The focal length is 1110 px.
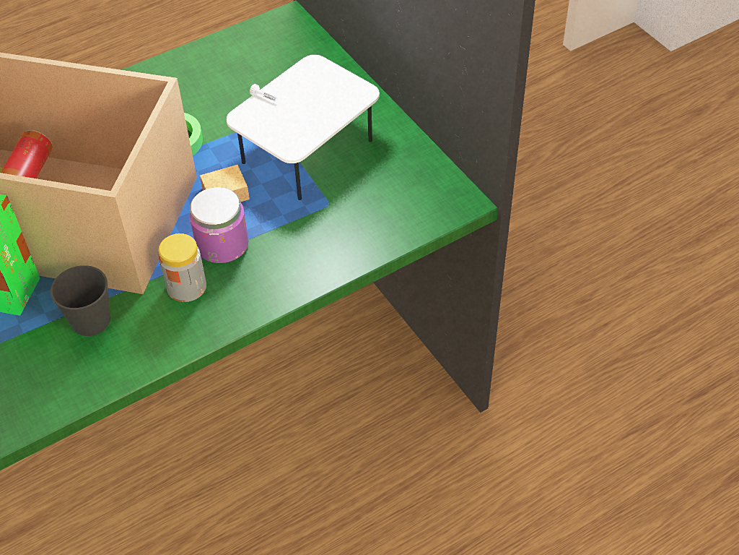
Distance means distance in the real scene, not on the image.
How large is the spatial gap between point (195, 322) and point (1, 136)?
0.530 meters

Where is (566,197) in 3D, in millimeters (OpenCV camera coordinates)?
(479, -193, 2686)

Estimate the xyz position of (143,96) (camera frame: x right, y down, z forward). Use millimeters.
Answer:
(-357, -287, 1756)

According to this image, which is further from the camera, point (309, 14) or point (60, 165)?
point (309, 14)

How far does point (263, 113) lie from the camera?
6.015ft

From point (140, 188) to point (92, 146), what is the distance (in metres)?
0.276

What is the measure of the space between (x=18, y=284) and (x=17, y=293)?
1.4 cm

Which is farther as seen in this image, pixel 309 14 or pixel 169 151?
pixel 309 14

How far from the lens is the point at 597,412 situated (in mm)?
2300

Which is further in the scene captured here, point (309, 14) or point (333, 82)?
point (309, 14)

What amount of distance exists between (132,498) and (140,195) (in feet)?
2.589

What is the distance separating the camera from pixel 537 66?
2995mm

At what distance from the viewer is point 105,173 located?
190.0cm

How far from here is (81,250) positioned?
5.516ft

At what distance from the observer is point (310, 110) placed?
6.018 ft

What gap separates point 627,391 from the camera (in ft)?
7.649

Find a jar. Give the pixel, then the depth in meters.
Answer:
(219,225), 1.700 meters

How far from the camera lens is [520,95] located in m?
1.642
